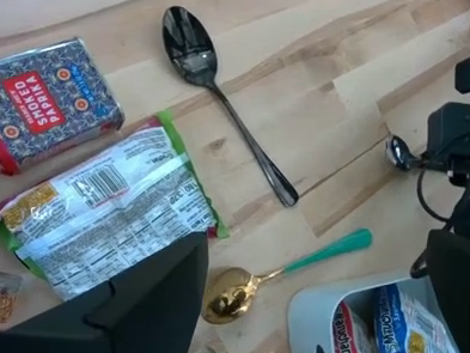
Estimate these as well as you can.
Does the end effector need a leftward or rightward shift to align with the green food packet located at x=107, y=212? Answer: To reach the green food packet located at x=107, y=212, the hand has to go left.
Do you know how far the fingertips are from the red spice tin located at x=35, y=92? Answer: From the end effector fingertips to the red spice tin located at x=35, y=92 it is 231 millimetres.
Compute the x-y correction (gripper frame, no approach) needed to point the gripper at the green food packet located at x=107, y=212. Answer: To center the green food packet located at x=107, y=212 on the tool axis, the gripper moves 130 millimetres left and 55 millimetres down.
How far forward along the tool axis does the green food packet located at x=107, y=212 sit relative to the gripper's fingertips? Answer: The remaining forward travel before the fingers are even with the green food packet located at x=107, y=212 is 140 millimetres.
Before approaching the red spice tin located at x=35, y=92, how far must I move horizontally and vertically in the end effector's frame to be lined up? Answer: To center the red spice tin located at x=35, y=92 on the tool axis, the gripper moves 171 millimetres left and 23 millimetres up.
